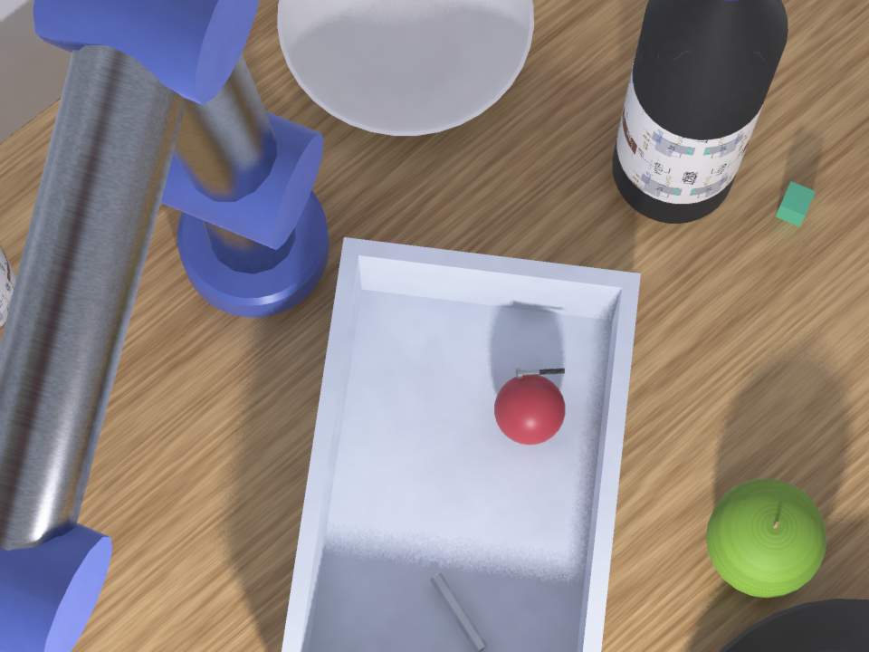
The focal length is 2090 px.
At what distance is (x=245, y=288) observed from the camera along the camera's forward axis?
56.33 inches

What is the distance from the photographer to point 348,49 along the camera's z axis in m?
1.518

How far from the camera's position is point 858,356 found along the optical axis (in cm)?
145.4

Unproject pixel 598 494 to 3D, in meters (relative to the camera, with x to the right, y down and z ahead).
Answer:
(0.107, 0.110, 1.357)

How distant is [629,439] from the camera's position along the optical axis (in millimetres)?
1436

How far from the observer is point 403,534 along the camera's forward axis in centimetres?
141.2

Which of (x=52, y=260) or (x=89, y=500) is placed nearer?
(x=52, y=260)

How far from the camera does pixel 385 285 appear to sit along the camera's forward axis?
1.450 m

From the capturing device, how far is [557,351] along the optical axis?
1.451m

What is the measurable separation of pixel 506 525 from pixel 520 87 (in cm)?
32.4

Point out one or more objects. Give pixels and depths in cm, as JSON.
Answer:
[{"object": "block", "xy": [795, 204], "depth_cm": 146.4}, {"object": "ball", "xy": [529, 409], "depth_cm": 139.0}]

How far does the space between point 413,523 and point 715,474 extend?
0.210 metres

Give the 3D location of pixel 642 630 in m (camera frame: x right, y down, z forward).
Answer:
(0.139, 0.204, 1.396)

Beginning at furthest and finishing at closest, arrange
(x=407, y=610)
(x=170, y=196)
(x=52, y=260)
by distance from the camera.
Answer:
(x=407, y=610)
(x=170, y=196)
(x=52, y=260)

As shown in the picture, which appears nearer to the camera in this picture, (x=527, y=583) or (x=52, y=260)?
(x=52, y=260)

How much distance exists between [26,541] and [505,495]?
44.1 centimetres

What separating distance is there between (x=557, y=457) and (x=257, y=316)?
0.756 ft

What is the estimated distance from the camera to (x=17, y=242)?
4.847 feet
